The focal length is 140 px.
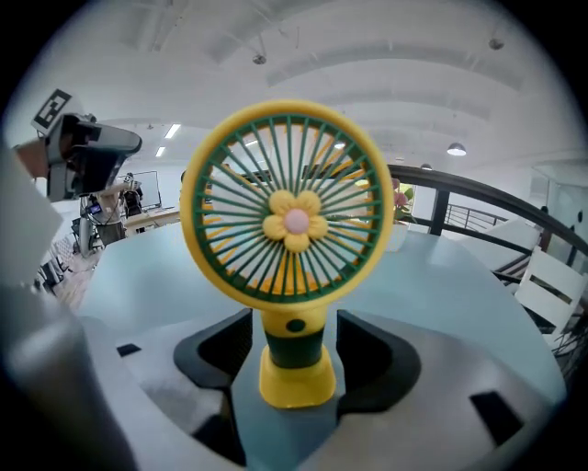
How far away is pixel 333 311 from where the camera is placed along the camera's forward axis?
0.152m
